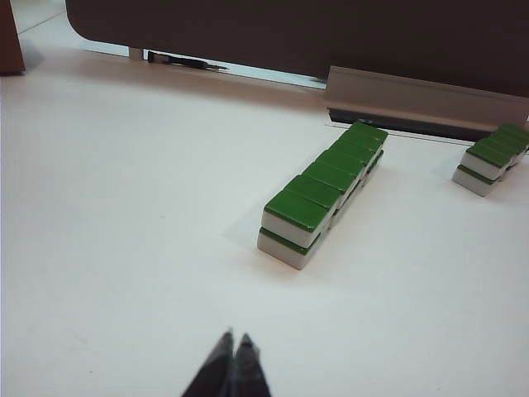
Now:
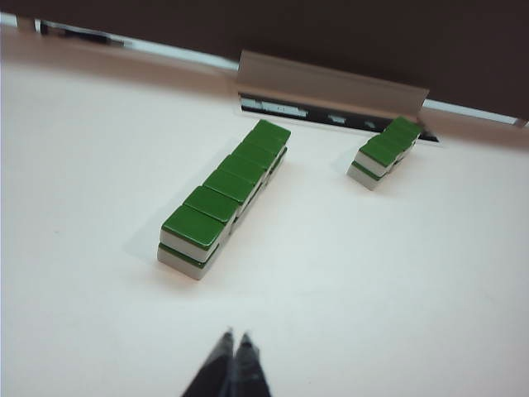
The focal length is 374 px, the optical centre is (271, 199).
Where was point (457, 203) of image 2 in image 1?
out of view
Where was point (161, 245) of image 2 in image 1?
[262, 229]
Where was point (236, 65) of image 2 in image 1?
[324, 84]
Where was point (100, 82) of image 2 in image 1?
[199, 98]
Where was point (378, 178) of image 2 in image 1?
[490, 181]
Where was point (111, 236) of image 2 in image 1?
[211, 223]
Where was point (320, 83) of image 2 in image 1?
[412, 96]
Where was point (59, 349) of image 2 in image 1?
[162, 321]
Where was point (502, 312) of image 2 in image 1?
out of view
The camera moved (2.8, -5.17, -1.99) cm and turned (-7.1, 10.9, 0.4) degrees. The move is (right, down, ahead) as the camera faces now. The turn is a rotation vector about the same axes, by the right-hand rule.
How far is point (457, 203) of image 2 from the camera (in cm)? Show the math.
In image 1: out of view, so can't triangulate
Depth ≈ 55.2 cm
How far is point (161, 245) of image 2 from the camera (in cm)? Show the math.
In image 1: (262, 229)
Lens distortion: small
With the camera's turn undone = (262, 229) rotated by (7.1, -10.9, -0.4) degrees = (190, 183)
Shift in y = 183 − 245 = -62 px
Pixels from centre = 183 − 199 = -16 px
Depth = (focal length × move down − pixels from centre × move ahead) ÷ shift = (374 × (-5.17) − (-16) × (-1.99)) ÷ (-62) = (-1933.58 − 31.84) ÷ (-62) = -1965.42 ÷ (-62) = 31.7 cm
